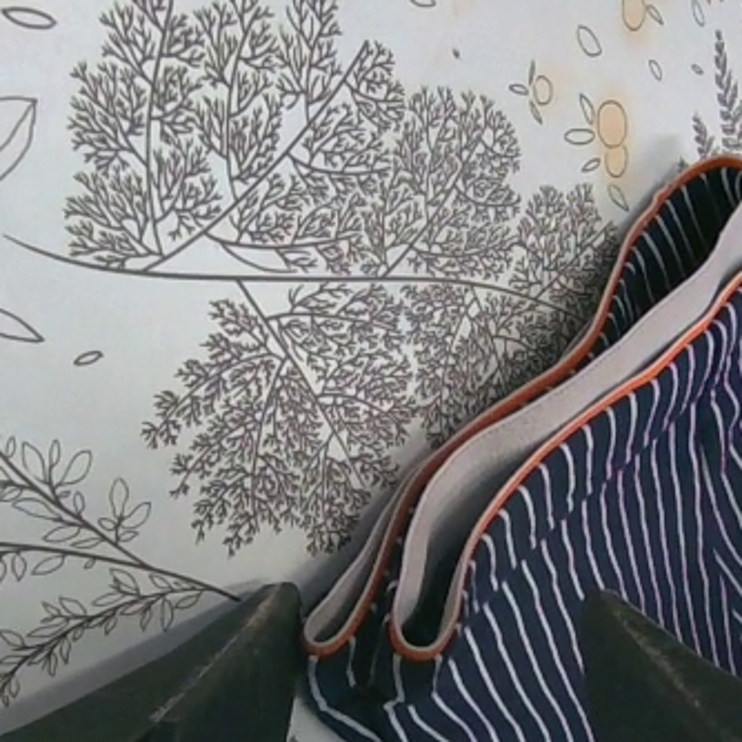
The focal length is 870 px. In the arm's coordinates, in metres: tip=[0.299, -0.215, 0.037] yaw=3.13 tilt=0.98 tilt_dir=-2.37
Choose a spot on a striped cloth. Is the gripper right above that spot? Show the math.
Striped cloth: at (676, 503)
Where the gripper would land: (400, 593)
Error right in the picture ≈ 0.095 m
Error up in the picture ≈ -0.001 m
Picture right, in the arm's axes = (cos(yaw), sin(yaw)) = (cos(3.13), sin(3.13)) = (-1.000, 0.012)
Picture up, in the arm's axes = (-sin(yaw), cos(yaw)) = (-0.012, -1.000)
Move = error right * picture right + error up * picture up = 0.095 * (-1.000, 0.012) + (-0.001) * (-0.012, -1.000) = (-0.095, 0.002) m
New position = tip + move = (0.299, -0.215) + (-0.095, 0.002) = (0.204, -0.213) m
Length of the move = sqrt((-0.095)^2 + 0.002^2) = 0.095 m
Lined up (within 0.02 m)? 0.095 >= 0.02, so no
